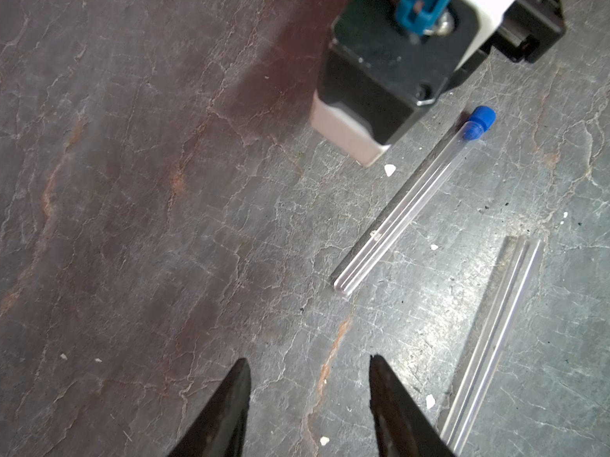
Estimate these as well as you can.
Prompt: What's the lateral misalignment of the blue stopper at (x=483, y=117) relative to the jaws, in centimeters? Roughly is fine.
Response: right by 12 centimeters

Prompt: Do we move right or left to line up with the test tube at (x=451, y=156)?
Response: right

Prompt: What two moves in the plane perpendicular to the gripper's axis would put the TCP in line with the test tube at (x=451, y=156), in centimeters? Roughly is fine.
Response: right by 11 centimeters; up by 4 centimeters

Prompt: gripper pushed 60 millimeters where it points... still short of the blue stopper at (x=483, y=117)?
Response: yes

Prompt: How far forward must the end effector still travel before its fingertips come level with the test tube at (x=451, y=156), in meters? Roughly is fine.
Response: 0.14 meters

